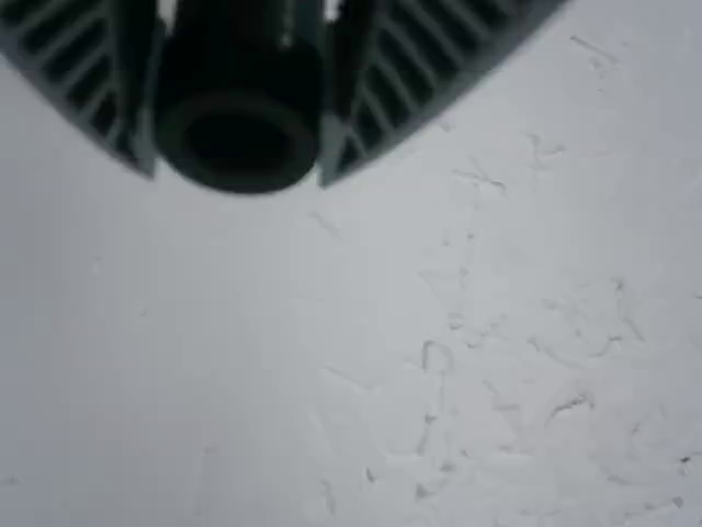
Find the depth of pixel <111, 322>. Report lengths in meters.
around 0.243 meters
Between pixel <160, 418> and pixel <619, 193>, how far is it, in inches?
around 9.2 inches
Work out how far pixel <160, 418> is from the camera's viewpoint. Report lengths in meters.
around 0.245 meters
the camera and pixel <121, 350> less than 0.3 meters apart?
yes
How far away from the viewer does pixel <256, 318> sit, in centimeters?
around 23.2 centimeters
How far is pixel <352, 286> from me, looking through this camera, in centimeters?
around 22.3 centimeters
